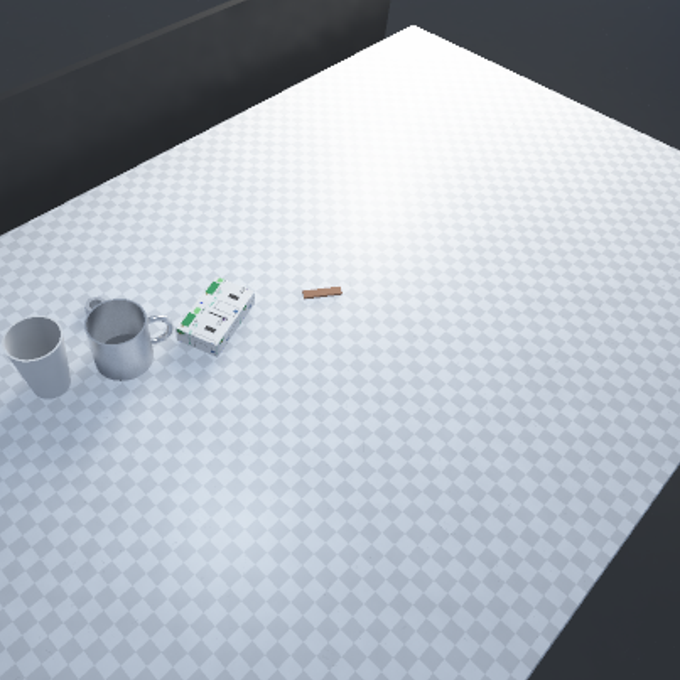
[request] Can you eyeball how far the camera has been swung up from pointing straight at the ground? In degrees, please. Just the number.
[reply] 39
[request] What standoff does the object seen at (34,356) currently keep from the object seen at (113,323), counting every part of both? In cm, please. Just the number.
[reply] 3.1
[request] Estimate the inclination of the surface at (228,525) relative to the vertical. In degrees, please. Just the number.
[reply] 90
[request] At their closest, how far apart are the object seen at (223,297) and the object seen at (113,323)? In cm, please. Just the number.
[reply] 0.9
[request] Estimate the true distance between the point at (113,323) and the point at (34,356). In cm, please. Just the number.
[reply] 12.7
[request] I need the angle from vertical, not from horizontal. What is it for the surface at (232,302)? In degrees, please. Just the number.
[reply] 89
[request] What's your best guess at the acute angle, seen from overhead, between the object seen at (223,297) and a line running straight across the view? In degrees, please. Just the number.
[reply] 67
